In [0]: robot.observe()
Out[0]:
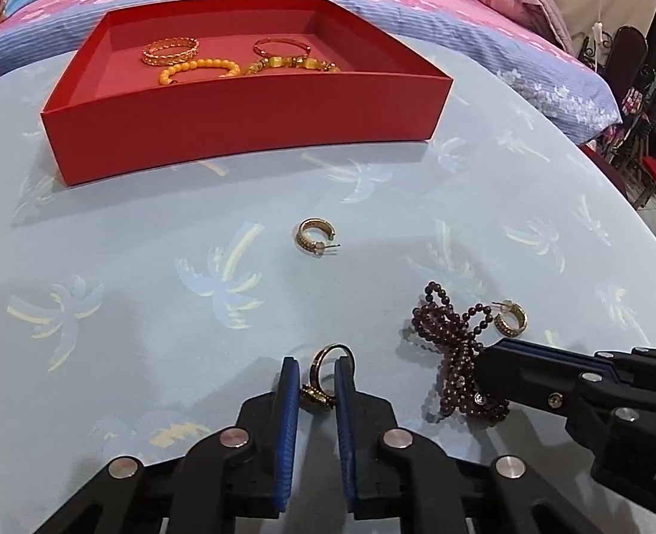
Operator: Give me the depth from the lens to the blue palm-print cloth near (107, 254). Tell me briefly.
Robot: 5.8 in from the camera.
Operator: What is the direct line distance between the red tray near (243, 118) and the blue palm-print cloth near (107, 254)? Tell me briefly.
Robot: Around 3.9 in, point to point.
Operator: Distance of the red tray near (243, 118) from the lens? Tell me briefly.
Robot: That's 7.1 in.
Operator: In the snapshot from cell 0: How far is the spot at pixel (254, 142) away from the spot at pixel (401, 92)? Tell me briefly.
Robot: Somewhere around 3.7 in.
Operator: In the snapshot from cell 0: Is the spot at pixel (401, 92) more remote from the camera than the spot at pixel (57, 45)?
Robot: No.
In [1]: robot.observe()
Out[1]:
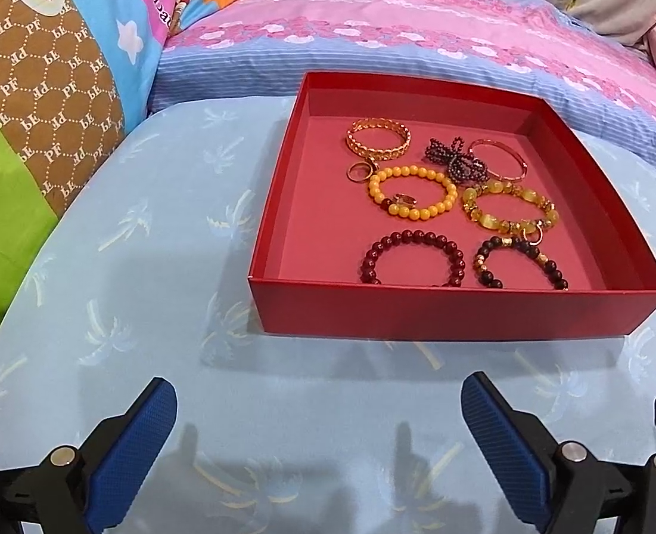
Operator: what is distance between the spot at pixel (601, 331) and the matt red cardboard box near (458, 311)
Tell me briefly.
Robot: It's about 4.4 in.
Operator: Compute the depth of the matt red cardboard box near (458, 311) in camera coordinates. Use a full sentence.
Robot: The camera is 6.4 in from the matt red cardboard box near (458, 311).
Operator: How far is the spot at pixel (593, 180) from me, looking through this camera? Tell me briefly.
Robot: The spot at pixel (593, 180) sits about 9.0 in away.
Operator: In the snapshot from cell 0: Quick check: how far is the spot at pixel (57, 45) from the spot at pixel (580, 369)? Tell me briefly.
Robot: approx 22.9 in
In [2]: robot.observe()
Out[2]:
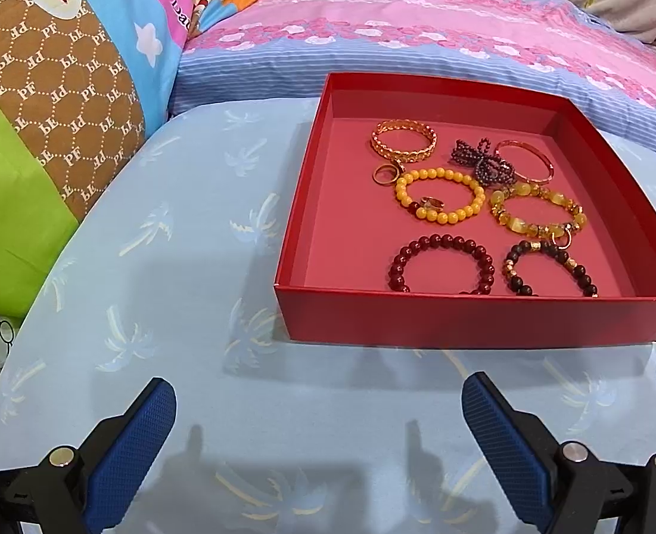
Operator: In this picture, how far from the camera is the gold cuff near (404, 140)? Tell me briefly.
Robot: 12.0 in.
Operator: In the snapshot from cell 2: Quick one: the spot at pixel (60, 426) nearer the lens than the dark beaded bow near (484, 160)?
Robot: Yes.
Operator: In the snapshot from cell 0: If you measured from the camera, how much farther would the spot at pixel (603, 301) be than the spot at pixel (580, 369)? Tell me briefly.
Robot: Roughly 3.4 in farther from the camera.
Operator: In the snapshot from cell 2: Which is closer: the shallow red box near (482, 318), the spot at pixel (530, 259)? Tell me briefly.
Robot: The shallow red box near (482, 318) is the nearer one.
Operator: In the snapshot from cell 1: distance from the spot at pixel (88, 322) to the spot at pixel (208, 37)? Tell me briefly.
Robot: That's roughly 17.3 in.
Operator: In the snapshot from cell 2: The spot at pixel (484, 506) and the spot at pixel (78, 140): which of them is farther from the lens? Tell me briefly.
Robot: The spot at pixel (78, 140).
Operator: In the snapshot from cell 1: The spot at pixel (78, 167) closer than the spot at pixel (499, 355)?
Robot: No.
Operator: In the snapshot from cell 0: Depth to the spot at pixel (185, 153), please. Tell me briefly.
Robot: It's about 7.3 in away.
